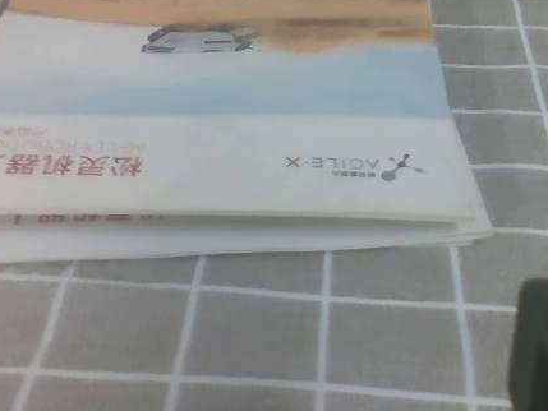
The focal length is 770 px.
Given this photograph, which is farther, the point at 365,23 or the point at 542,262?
the point at 365,23

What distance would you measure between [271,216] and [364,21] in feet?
0.441

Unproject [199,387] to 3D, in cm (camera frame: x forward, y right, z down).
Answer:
(25.5, -2.4, 6.0)

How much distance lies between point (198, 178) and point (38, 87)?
93mm

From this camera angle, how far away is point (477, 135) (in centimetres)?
34.3

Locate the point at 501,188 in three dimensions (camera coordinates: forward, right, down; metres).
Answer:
(0.318, 0.094, -0.007)

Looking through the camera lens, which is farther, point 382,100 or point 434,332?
point 382,100

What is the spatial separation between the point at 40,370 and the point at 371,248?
0.415ft

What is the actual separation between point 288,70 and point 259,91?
1.9cm

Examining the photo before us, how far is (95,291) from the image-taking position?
0.940 ft

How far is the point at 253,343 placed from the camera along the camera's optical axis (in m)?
0.266

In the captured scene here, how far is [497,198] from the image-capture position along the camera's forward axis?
12.34 inches

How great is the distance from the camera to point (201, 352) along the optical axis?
264mm

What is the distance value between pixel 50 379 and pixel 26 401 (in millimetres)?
10

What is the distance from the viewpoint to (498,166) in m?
0.328

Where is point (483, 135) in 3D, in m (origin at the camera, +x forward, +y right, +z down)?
(0.343, 0.093, -0.031)

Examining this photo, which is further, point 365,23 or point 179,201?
point 365,23

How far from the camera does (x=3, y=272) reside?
11.62 inches

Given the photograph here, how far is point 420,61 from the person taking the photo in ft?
1.137

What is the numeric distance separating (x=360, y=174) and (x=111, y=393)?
0.121m

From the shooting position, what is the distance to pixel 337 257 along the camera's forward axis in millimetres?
293
